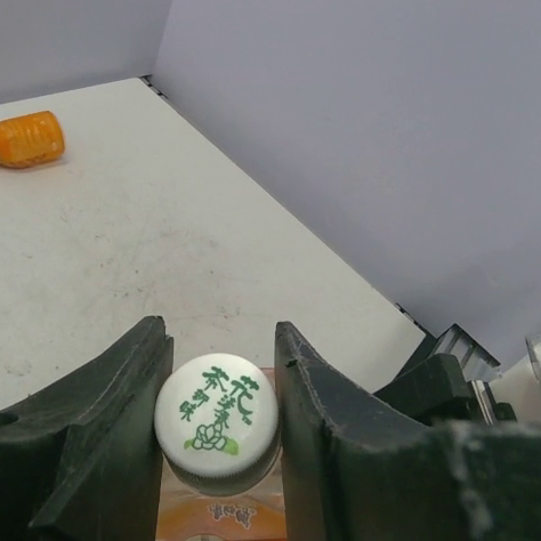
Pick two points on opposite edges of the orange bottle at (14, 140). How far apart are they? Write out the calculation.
Real size ~ 6.5 cm
Edge pixels: (9, 119), (21, 167)
Size in pixels = sqrt((21 - 9)**2 + (167 - 119)**2) = 49 px
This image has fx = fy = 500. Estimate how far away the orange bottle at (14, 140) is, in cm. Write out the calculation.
Distance from the camera = focal length * real size / size in pixels = 500 * 6.5 / 49 = 66.3 cm
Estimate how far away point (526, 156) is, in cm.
63.6
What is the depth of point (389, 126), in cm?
73.2
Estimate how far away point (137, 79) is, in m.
0.932
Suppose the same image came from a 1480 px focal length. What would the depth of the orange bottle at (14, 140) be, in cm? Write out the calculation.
Distance from the camera = focal length * real size / size in pixels = 1480 * 6.5 / 49 = 196.3 cm
